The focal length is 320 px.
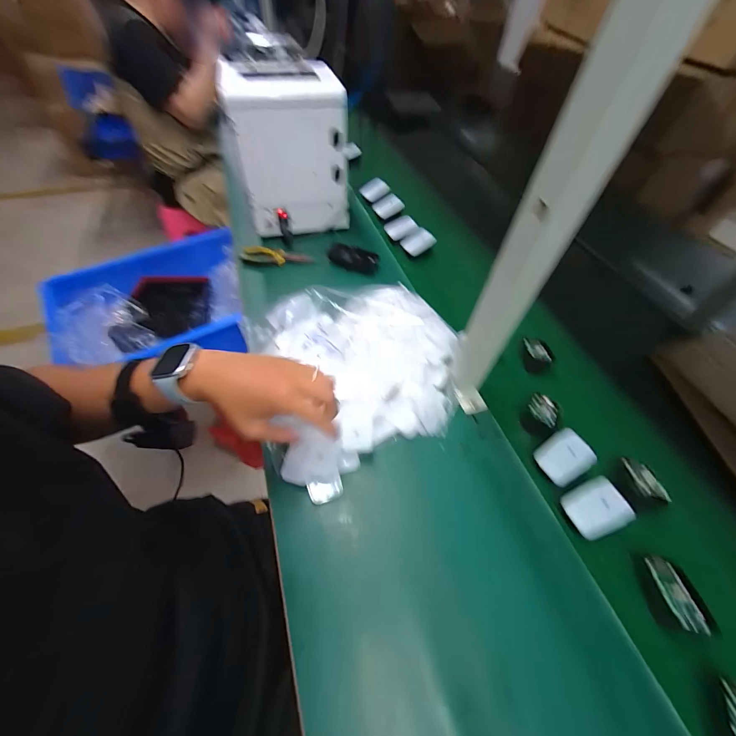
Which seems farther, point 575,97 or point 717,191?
point 717,191

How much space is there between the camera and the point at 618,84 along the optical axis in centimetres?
21.5

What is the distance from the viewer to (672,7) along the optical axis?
18.3 centimetres

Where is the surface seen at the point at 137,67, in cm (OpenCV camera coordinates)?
(-80.4, -104.9, 110.1)

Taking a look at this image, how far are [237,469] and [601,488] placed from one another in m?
1.04

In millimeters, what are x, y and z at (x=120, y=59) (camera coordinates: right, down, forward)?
(-848, -1058, 1082)

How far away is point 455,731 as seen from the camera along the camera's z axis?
296mm

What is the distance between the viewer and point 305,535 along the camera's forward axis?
1.302 ft

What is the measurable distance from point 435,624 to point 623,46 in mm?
518

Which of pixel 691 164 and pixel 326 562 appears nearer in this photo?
pixel 326 562

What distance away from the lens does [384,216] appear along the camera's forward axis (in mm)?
834

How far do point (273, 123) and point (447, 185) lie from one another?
4.046 ft

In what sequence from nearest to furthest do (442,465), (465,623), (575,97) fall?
(575,97) < (465,623) < (442,465)

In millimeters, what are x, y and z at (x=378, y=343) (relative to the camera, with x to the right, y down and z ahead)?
(17, -39, 493)

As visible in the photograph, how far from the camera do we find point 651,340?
1.957ft

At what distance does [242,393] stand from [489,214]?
163.5cm

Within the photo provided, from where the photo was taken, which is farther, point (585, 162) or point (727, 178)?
point (727, 178)

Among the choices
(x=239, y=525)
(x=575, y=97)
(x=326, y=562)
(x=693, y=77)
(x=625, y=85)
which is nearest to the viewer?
(x=625, y=85)

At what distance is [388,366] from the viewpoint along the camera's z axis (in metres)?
0.47

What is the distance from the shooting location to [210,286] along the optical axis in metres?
0.93

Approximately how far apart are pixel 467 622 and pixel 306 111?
2.624 ft

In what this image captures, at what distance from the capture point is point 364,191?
0.87 meters

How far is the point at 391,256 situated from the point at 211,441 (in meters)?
0.88
